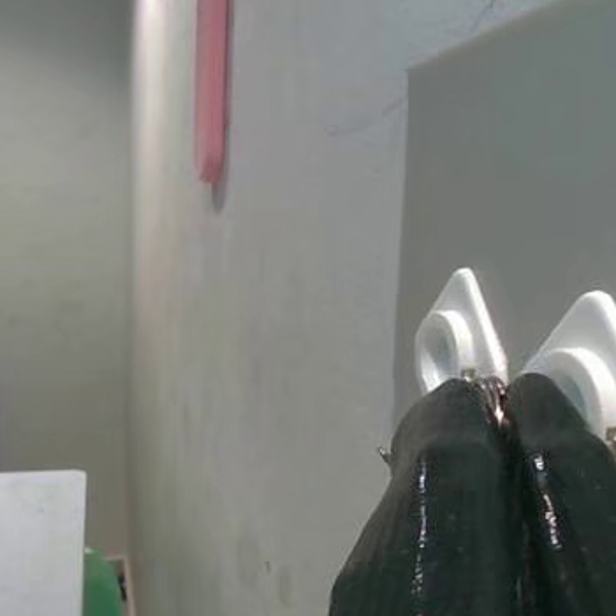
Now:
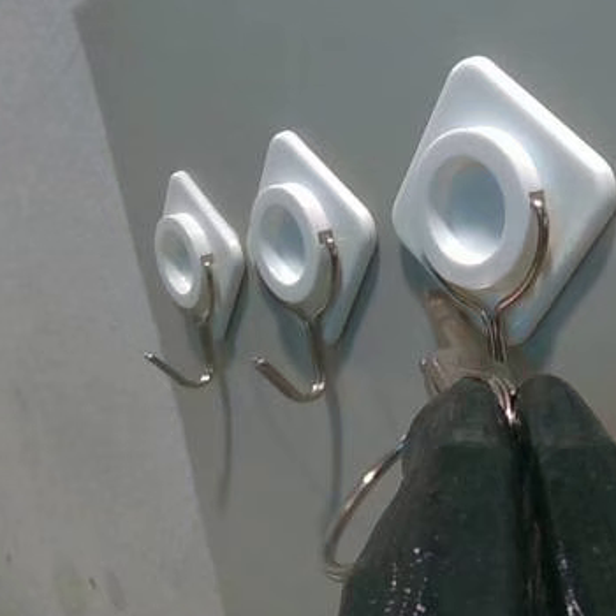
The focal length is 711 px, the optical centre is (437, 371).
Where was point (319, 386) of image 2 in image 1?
hidden
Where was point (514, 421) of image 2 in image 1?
on the gripper
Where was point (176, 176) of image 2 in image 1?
[462, 273]
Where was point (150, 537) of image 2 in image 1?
[328, 568]
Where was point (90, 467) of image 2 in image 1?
[296, 469]
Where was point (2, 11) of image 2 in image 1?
[345, 36]
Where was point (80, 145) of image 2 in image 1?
[376, 187]
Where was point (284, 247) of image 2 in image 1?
hidden
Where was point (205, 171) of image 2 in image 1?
[492, 281]
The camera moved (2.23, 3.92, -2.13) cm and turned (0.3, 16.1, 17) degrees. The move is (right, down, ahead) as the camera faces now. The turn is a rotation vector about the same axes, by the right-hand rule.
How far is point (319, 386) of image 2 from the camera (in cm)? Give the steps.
In image 1: hidden, so can't triangulate
Depth: about 17.9 cm
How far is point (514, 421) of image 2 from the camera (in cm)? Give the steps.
In image 1: it moves with the camera, so can't triangulate
Depth: about 9.3 cm
